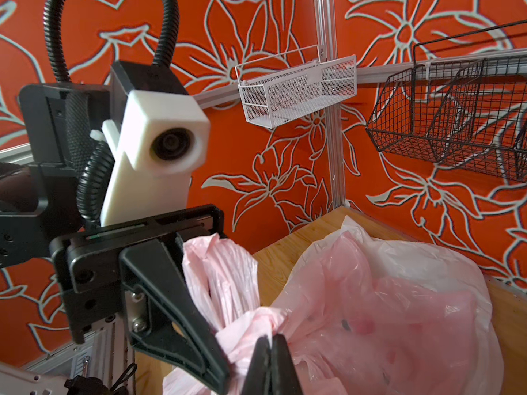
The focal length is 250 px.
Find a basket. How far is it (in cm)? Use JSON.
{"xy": [302, 84], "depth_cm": 52.7}
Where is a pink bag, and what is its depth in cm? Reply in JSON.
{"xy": [380, 311], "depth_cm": 47.2}
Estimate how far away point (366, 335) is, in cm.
45.9
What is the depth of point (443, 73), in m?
0.447
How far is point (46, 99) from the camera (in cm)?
16.0
